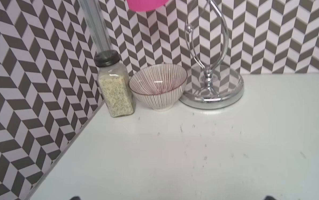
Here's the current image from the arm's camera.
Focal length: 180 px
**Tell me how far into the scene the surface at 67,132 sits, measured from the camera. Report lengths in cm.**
41.3 cm

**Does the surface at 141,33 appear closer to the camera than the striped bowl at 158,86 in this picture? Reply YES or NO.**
NO

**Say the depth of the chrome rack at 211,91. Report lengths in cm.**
34.9 cm

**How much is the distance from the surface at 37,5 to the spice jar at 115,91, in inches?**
8.1 in

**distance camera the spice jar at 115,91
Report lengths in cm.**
34.3 cm

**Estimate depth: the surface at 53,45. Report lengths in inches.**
14.9 in

